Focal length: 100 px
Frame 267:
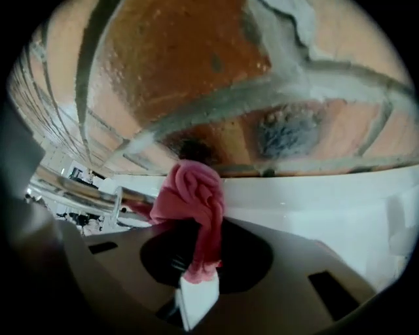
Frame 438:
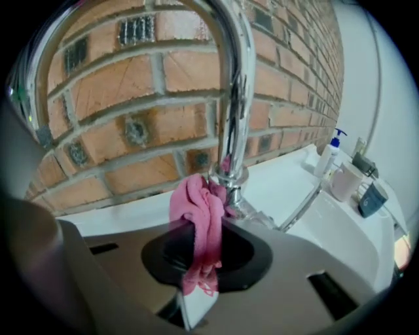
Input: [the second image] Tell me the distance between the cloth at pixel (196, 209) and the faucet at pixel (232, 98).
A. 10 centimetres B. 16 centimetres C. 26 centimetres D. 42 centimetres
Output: A
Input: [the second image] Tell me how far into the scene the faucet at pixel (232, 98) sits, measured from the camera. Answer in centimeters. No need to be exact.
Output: 5 centimetres.
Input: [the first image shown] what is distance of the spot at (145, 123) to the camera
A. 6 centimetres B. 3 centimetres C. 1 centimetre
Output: A
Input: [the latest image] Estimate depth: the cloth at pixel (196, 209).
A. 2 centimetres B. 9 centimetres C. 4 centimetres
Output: B
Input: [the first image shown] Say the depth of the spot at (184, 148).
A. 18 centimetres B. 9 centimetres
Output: B
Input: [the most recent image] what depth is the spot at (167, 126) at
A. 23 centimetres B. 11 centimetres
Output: B
